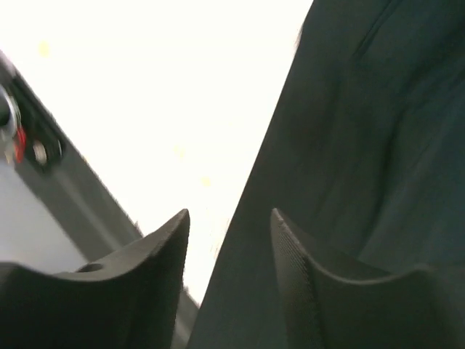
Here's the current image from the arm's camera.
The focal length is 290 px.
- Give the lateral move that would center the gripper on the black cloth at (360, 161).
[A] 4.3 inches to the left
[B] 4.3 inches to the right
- [B]
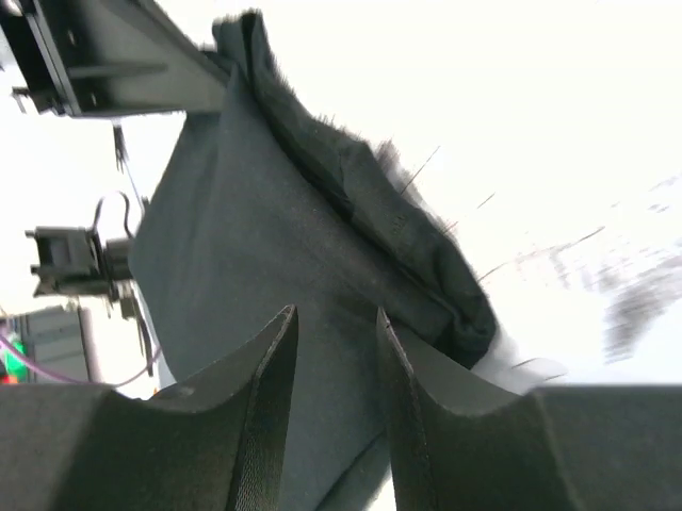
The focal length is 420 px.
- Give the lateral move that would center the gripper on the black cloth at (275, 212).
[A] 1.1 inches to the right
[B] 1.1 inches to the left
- [B]
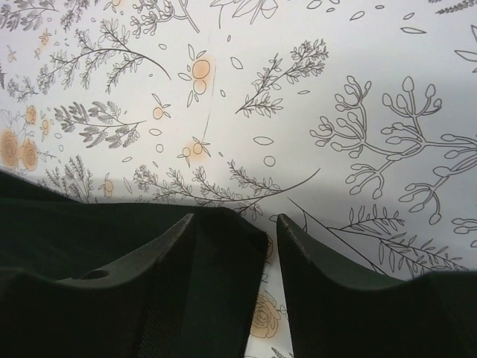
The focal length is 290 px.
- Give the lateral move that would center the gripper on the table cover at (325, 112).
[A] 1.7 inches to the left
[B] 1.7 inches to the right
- [B]
